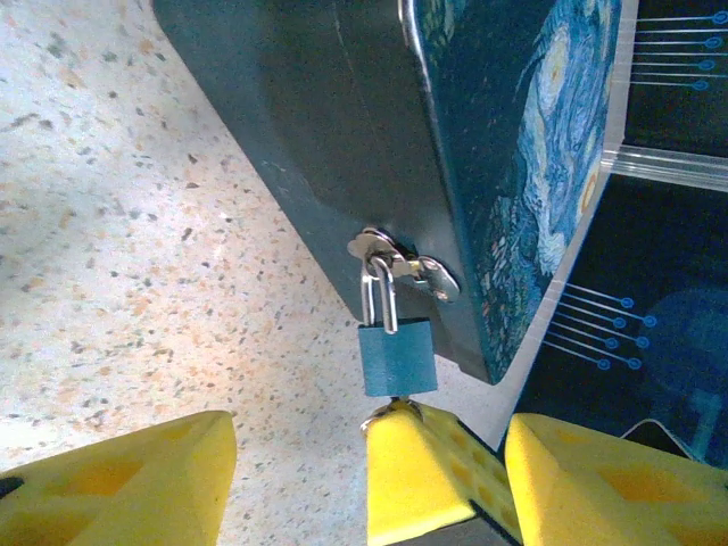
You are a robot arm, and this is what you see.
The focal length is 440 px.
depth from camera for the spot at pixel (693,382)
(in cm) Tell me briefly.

In this image, the depth of the spot at pixel (693,382) is roughly 64.7 centimetres.

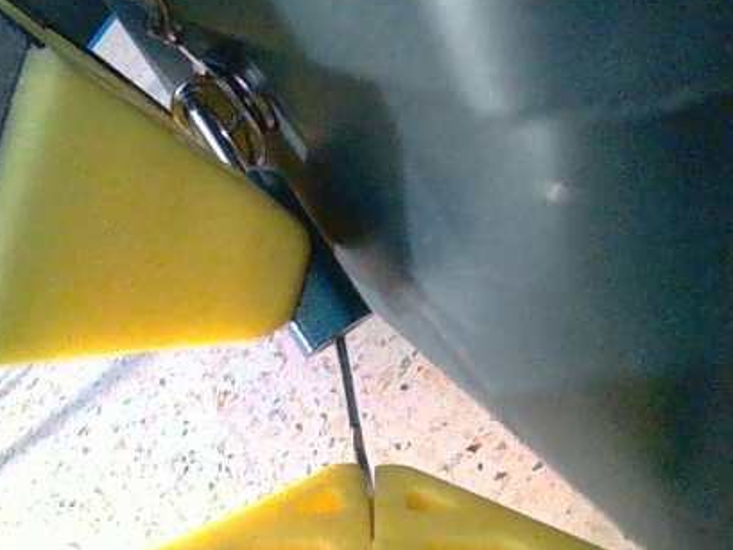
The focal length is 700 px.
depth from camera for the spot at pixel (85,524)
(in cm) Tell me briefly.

In this image, the depth of the spot at pixel (85,524) is roughly 23.3 centimetres.

